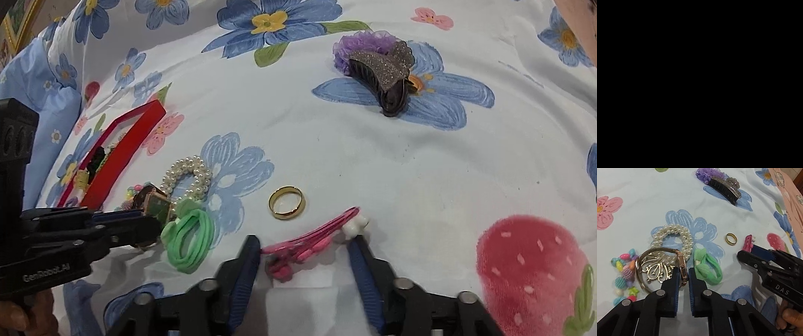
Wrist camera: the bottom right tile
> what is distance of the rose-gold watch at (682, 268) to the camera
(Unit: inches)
4.9 in
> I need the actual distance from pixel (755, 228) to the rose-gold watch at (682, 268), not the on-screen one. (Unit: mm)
205 mm
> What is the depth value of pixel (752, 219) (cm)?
25.5 cm
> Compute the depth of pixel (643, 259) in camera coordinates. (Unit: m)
0.128 m
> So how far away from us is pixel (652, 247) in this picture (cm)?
13.6 cm
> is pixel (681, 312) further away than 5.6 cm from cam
yes
